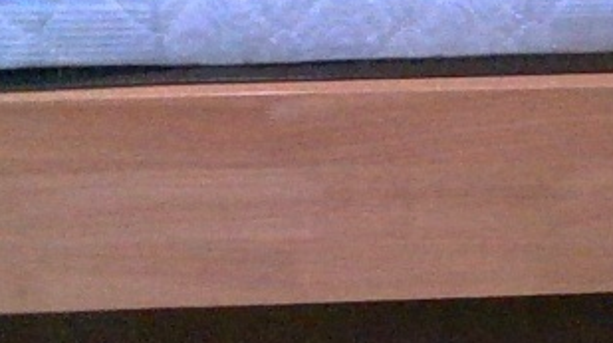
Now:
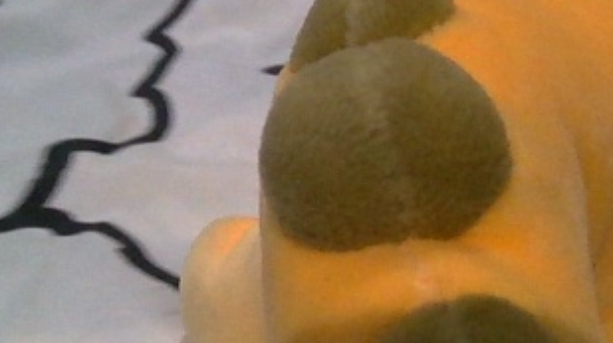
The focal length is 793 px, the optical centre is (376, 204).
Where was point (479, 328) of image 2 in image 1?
moved
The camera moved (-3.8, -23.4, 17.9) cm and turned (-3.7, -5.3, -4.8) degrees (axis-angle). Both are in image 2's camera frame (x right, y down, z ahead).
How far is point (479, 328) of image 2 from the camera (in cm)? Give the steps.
Match in image 1: it moved, so can't triangulate
Depth ≈ 6.5 cm
